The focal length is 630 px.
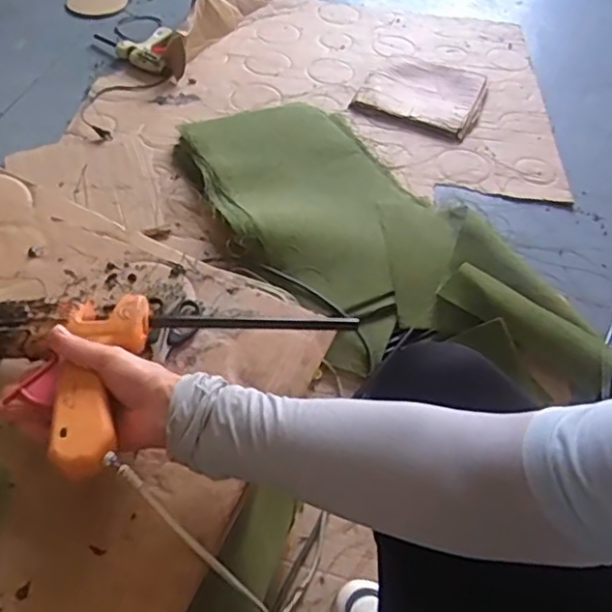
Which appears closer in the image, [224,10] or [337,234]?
[337,234]

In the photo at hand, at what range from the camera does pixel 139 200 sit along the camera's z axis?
3.906 ft

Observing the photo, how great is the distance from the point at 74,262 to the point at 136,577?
0.322 m

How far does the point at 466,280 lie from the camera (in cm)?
101.9

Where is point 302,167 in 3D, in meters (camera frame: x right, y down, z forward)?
(-0.006, -0.283, 1.251)

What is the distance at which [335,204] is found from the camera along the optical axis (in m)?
1.151

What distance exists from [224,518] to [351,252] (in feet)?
2.081

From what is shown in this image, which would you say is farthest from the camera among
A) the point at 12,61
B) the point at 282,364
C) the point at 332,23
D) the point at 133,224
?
the point at 332,23

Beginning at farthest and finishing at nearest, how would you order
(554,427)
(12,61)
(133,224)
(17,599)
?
(12,61), (133,224), (17,599), (554,427)

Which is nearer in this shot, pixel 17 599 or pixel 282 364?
pixel 17 599

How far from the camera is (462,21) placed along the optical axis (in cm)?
170.7

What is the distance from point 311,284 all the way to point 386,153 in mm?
450

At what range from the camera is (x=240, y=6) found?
164.9 cm

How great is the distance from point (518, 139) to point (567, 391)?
0.656 m

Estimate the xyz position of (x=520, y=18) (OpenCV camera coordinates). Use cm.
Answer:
(64.2, -85.7, 174.3)

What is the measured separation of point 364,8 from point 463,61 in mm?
365

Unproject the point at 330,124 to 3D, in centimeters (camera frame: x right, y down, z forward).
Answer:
(5.3, -39.4, 131.5)

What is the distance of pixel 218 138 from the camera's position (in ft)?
4.100

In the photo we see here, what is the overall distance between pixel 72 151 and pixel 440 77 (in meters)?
0.876

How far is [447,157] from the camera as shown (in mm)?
1334

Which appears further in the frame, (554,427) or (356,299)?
(356,299)

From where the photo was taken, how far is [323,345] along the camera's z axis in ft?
2.099

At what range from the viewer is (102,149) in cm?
128.3
